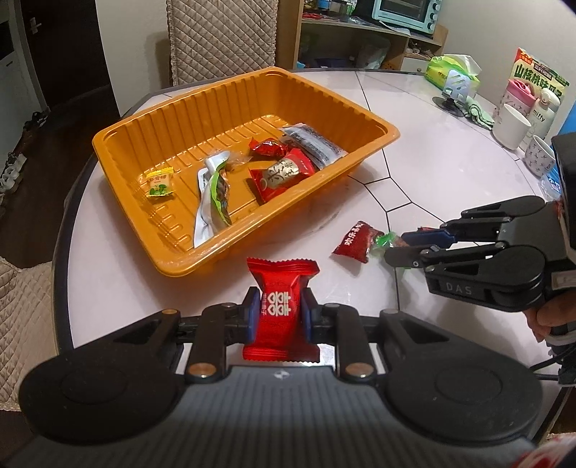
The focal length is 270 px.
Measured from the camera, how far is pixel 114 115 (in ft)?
5.480

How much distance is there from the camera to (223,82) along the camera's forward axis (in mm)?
305

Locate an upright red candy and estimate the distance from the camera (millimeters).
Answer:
(280, 309), 141 millimeters

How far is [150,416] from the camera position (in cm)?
4.0

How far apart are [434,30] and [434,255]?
1557 mm

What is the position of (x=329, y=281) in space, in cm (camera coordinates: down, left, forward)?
(4.6, -4.2, 22.9)

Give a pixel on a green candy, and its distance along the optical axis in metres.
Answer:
(383, 242), 0.239 metres

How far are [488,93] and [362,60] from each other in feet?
2.281

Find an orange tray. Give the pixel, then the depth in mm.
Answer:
(118, 133), 244 mm

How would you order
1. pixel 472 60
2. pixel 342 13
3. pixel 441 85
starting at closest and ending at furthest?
pixel 472 60, pixel 441 85, pixel 342 13

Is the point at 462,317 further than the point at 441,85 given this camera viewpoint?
No

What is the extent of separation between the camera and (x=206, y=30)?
78.5cm

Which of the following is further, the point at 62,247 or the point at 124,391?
the point at 62,247

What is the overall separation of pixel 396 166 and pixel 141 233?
31.7 cm

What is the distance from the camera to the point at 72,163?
1.357m

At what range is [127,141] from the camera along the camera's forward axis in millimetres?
256

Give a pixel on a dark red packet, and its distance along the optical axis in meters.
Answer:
(354, 241), 0.240 meters

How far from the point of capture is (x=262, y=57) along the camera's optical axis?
0.950 metres

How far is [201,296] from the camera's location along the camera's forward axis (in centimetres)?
21.1

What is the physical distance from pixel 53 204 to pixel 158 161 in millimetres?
1467

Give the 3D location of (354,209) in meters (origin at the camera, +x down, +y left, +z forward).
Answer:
(-0.020, -0.078, 0.281)
